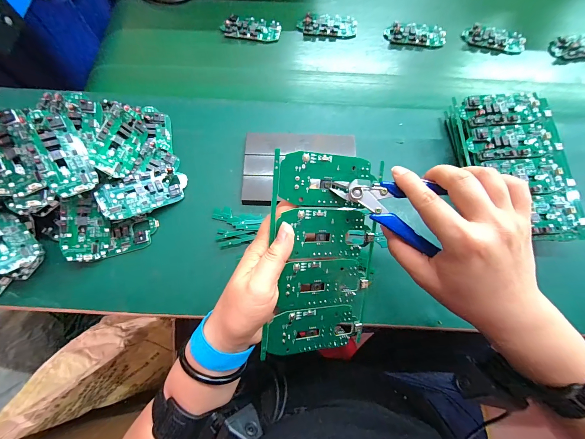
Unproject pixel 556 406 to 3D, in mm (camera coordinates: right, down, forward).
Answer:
(205, 145, 206)

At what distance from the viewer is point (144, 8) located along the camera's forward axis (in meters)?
0.450

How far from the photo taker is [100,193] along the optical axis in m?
0.299

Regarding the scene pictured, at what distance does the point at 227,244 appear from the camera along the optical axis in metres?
0.323

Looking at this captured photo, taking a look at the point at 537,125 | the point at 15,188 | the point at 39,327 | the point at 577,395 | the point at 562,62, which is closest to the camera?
the point at 577,395

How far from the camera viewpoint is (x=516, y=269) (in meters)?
0.184

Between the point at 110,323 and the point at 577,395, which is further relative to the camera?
the point at 110,323

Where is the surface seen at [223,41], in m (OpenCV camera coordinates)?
(-0.113, -0.292, 0.434)

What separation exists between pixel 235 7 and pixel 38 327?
75.9cm

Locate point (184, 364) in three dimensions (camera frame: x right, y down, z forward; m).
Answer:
(-0.091, 0.122, 0.224)

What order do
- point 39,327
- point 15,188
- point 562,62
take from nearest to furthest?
point 15,188
point 562,62
point 39,327

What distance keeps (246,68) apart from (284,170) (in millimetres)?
297

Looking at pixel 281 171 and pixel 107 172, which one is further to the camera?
pixel 107 172

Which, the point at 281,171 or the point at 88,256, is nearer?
the point at 281,171

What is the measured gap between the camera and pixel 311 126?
373 millimetres

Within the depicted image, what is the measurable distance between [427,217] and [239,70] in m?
0.374

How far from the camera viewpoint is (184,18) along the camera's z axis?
45.0 centimetres

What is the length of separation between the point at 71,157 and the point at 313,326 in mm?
310

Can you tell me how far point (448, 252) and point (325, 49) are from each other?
15.24 inches

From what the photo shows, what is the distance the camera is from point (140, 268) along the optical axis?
316 millimetres

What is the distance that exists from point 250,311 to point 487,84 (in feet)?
1.604

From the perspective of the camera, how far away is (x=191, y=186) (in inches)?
13.56

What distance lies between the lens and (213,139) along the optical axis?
1.217 ft
